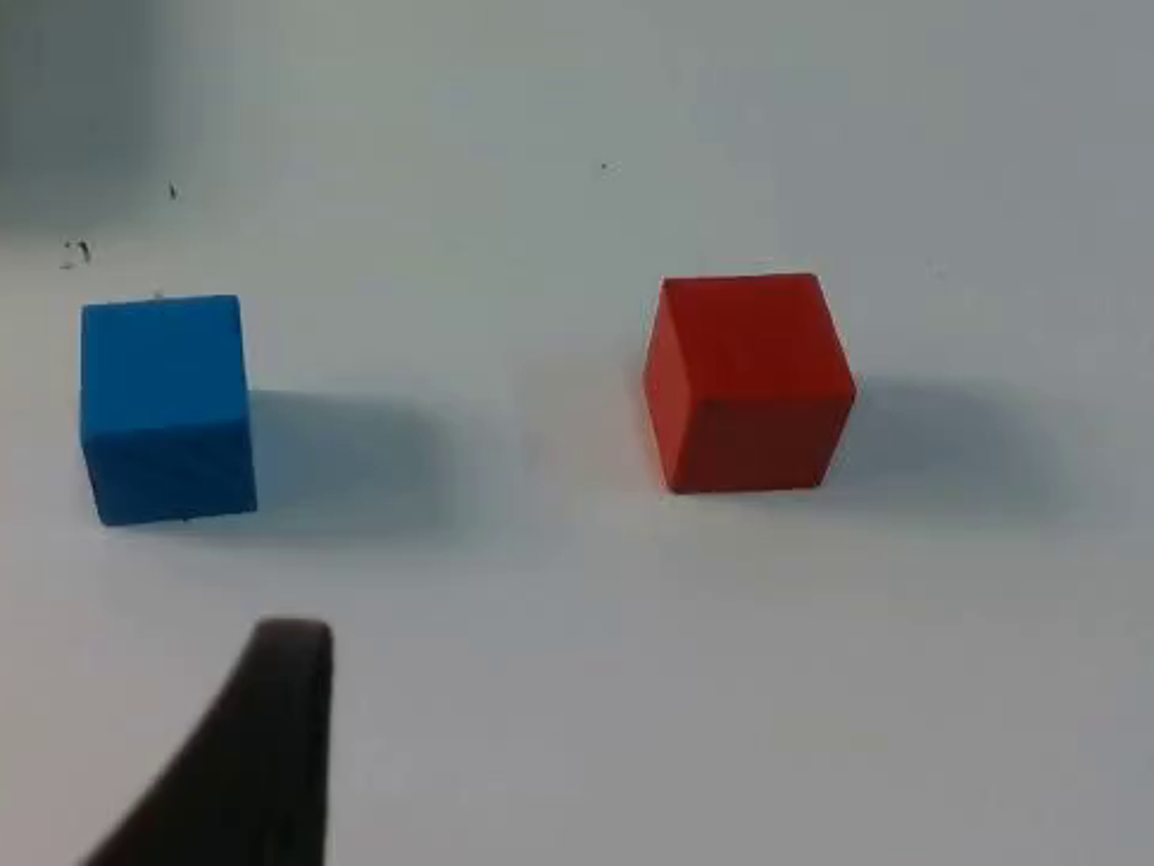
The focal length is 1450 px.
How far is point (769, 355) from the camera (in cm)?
44.1
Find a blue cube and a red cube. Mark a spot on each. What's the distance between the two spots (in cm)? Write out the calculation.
Blue cube: at (165, 405), depth: about 42.8 cm
Red cube: at (748, 381), depth: about 43.4 cm
Difference across the image: about 17.4 cm
Depth difference = 43.4 - 42.8 = 0.6 cm
Straight-line distance = sqrt(difference across the image^2 + depth difference^2) = sqrt(17.4^2 + 0.6^2) = 17.4 cm
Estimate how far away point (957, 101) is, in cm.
59.7
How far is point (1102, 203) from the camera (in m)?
0.558
